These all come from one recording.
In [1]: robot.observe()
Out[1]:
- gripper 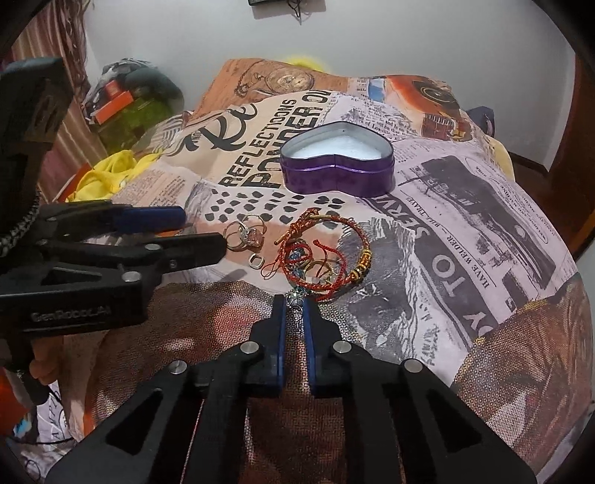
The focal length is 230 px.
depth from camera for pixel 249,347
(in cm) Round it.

8 cm.

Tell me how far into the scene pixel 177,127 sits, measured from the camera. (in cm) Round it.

85 cm.

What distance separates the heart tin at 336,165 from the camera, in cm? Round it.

17 cm.

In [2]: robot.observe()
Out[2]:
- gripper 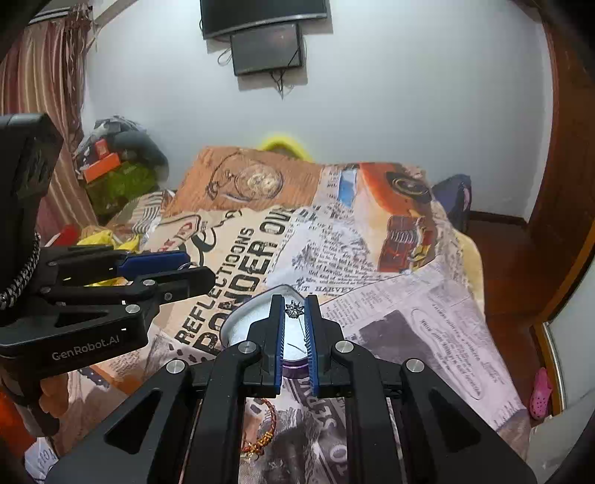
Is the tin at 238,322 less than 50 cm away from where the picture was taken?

Yes.

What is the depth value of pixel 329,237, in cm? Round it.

36 cm.

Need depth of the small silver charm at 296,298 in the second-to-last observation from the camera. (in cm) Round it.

13 cm.

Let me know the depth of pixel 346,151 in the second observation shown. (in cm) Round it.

127 cm.

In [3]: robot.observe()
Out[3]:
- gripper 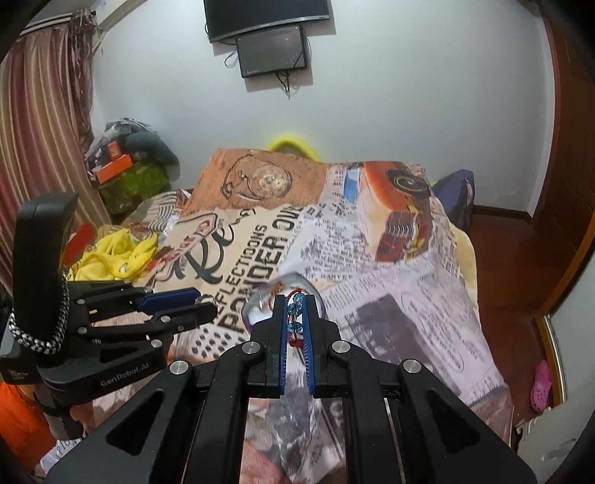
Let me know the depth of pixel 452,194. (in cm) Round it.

108 cm.

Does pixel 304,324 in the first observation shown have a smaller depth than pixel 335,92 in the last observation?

Yes.

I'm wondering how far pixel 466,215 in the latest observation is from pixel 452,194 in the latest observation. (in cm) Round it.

16 cm.

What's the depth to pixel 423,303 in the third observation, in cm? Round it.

26 cm.

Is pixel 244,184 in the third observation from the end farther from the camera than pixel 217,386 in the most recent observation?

Yes.

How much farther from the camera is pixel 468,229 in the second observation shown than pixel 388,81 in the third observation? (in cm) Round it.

30 cm.

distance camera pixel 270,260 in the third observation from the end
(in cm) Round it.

15 cm.

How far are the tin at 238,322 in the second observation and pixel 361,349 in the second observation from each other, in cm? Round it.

17 cm.

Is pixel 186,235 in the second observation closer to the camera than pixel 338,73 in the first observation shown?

Yes.

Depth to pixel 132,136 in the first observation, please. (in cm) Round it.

112 cm.

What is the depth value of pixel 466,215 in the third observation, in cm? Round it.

107 cm.

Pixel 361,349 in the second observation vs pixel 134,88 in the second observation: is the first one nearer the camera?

Yes.

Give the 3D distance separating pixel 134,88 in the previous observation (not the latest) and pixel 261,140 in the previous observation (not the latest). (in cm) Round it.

115 cm.

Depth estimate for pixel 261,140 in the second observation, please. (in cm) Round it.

132 cm.

